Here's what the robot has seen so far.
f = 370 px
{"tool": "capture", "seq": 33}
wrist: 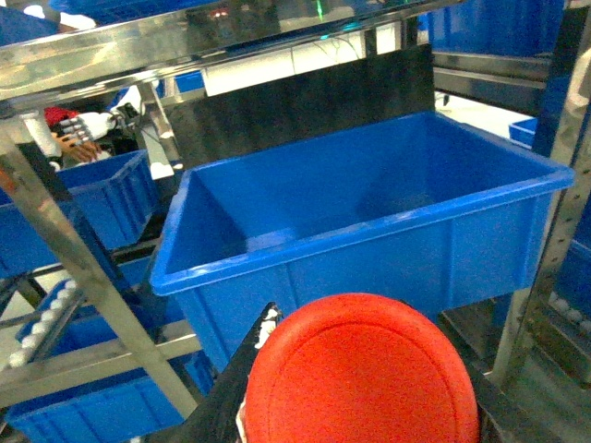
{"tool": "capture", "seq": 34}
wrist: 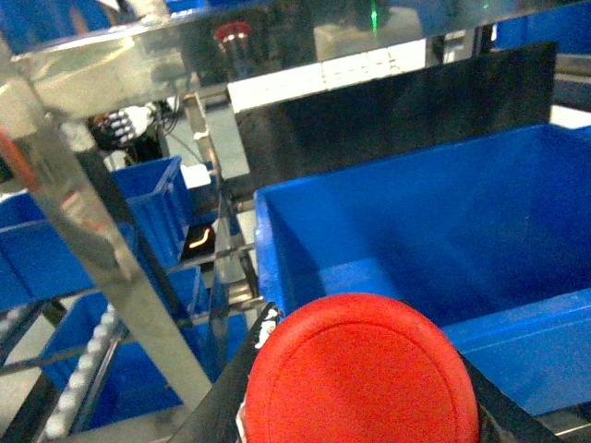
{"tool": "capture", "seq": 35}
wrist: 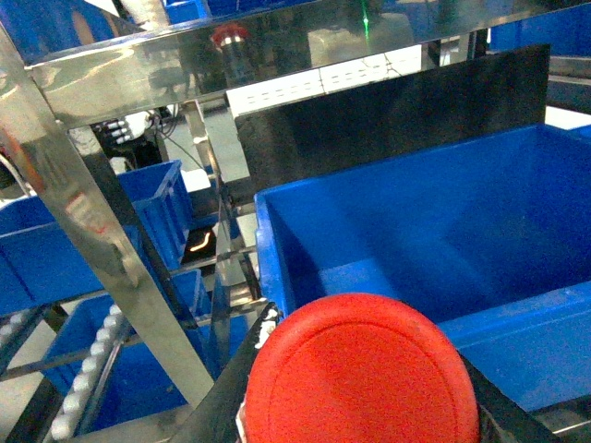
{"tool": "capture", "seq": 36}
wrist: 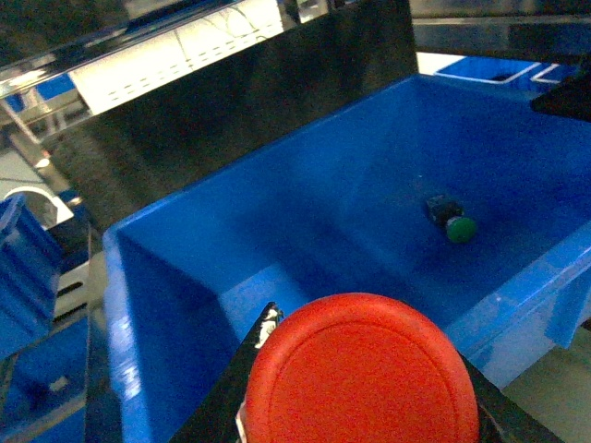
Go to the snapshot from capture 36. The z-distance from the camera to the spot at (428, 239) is 50.3 cm.
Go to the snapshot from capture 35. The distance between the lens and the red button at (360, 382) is 6.4 cm.
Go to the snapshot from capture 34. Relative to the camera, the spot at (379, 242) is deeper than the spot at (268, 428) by 55.7 cm.
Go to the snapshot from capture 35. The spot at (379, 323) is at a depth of 6.5 cm.
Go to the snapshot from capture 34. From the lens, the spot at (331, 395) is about 6.4 cm away.
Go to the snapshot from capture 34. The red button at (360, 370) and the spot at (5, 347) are 89.0 cm apart.
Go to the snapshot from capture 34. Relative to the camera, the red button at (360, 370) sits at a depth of 6.4 cm.
